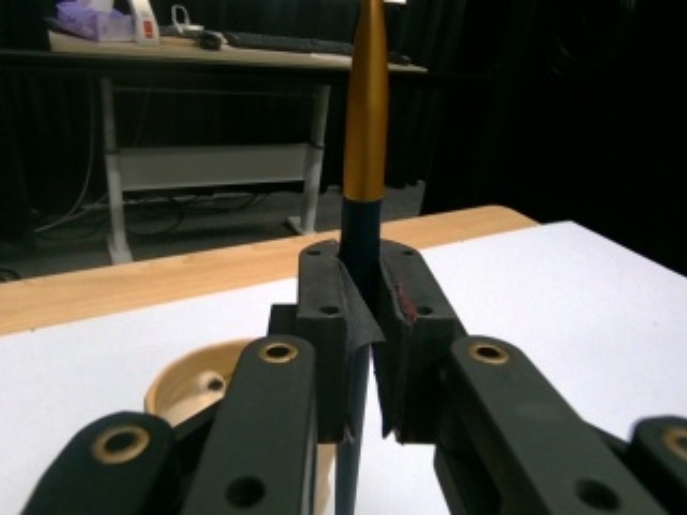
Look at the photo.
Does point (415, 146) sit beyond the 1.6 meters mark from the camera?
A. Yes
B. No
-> A
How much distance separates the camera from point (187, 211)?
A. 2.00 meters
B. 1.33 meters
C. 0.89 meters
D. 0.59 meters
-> A
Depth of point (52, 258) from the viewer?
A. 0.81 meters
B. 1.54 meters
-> B
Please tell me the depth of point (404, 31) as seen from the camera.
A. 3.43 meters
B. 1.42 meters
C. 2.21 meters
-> C
